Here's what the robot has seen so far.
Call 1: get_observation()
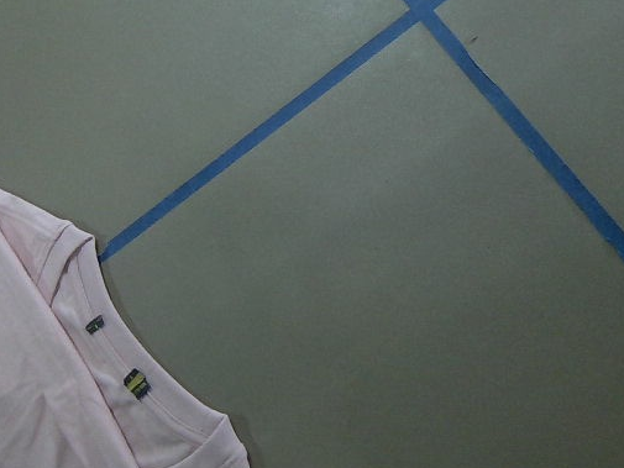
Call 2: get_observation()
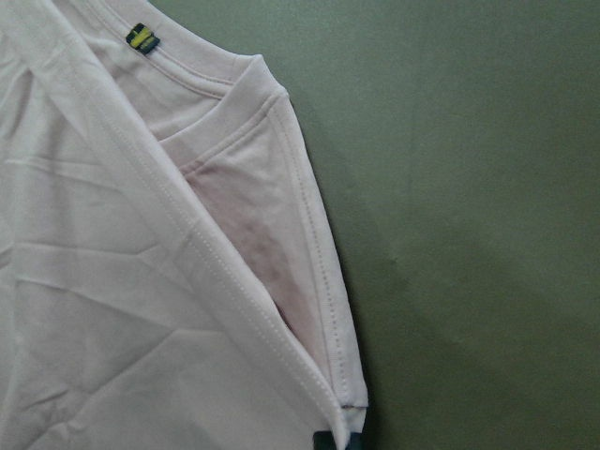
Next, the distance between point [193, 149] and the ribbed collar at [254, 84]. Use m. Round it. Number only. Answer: 0.04
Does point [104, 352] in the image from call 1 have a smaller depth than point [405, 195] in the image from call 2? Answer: nope
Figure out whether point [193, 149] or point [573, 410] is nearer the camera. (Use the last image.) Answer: point [573, 410]
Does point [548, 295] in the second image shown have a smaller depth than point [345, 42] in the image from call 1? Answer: yep
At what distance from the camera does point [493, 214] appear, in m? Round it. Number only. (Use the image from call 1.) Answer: 0.32
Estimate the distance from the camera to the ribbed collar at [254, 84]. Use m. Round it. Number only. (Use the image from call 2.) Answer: 0.20
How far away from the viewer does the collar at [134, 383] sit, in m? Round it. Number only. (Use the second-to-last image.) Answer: 0.37
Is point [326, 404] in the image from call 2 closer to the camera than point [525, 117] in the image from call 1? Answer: yep
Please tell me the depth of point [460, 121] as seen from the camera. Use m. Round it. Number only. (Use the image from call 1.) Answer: 0.33
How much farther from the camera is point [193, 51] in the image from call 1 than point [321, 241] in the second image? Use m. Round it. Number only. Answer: 0.21
